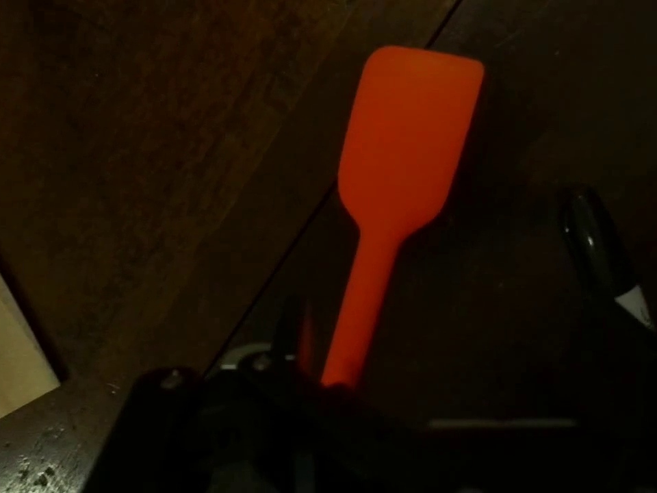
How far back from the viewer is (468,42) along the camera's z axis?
0.750 feet

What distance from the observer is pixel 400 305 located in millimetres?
263

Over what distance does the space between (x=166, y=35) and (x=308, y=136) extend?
0.290ft

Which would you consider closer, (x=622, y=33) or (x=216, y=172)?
(x=622, y=33)

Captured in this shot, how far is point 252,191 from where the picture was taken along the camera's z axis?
0.878ft

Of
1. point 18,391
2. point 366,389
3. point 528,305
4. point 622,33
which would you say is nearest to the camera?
point 622,33

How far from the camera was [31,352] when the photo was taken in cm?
31.8

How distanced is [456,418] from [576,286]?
0.10 meters

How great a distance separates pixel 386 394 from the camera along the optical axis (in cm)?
27.8

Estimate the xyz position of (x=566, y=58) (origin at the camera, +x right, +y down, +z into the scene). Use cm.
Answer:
(10.7, -8.4, 22.1)

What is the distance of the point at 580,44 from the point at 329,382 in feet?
0.68

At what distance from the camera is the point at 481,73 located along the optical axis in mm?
226

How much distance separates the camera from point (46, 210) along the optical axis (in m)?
0.30

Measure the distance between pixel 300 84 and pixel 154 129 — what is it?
0.274 ft

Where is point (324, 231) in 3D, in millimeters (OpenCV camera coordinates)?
(-2, -8, 264)

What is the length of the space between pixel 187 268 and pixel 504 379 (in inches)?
7.22

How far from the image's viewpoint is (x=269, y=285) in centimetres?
27.8

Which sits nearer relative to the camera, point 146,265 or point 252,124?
point 252,124

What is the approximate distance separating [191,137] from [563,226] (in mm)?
193

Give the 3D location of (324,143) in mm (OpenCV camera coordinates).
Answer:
(-2, -52, 254)

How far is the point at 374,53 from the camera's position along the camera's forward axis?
234 mm

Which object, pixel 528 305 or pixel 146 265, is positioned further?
pixel 146 265

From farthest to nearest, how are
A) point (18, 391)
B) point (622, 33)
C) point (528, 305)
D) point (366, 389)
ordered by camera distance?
1. point (18, 391)
2. point (366, 389)
3. point (528, 305)
4. point (622, 33)
